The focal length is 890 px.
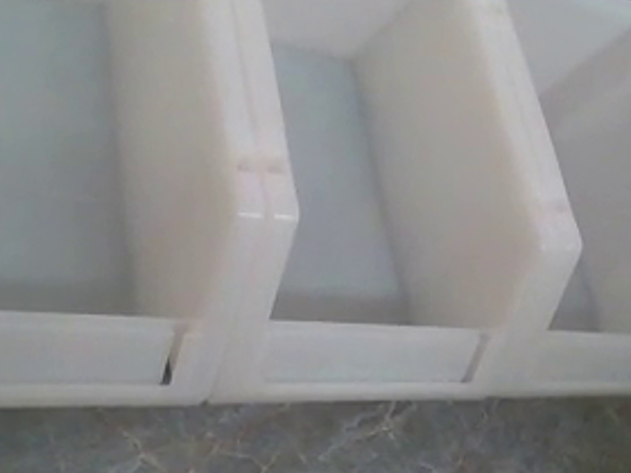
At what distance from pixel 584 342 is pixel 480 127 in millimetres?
95

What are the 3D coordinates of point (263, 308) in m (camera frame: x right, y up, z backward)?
(-0.016, -0.022, -0.268)

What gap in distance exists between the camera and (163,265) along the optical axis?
11.32 inches

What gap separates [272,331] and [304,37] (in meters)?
0.17

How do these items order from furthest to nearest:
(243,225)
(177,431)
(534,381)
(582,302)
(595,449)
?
(582,302)
(595,449)
(534,381)
(177,431)
(243,225)

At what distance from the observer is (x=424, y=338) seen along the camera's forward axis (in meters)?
0.31

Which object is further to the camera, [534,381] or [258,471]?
[534,381]

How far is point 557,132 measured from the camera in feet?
1.54

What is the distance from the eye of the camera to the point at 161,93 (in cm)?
30.0

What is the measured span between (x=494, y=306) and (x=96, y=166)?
0.509 feet

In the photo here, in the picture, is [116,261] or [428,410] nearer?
[116,261]

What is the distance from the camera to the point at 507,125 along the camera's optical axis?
13.22 inches

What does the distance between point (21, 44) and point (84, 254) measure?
0.08m

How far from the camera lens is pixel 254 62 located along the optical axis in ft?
0.91

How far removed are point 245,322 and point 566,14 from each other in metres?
0.24

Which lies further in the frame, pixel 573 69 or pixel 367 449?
pixel 573 69

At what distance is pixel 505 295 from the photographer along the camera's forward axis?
32.7cm

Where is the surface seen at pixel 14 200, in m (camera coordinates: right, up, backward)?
(-0.101, 0.012, -0.299)

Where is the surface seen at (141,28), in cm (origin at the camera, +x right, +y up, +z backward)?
(-6.2, 7.4, -32.1)

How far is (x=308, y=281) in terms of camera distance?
35.1 cm

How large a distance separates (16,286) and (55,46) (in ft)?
0.33

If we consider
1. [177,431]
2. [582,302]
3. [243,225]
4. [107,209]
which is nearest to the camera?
[243,225]

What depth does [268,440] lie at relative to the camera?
0.31 metres
